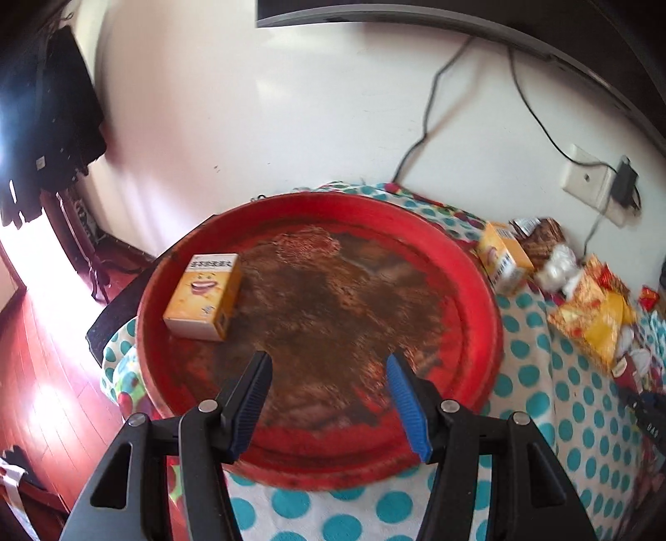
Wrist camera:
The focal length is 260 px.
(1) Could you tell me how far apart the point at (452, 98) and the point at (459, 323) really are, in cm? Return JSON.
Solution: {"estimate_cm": 33.3}
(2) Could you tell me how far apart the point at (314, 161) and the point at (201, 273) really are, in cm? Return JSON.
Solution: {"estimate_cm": 34.3}
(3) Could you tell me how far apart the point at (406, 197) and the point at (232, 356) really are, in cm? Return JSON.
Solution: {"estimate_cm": 36.5}
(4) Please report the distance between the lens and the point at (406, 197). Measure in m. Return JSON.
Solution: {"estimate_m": 0.403}
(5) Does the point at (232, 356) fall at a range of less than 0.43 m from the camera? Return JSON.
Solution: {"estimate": true}
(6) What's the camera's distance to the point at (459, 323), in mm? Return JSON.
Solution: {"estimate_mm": 223}
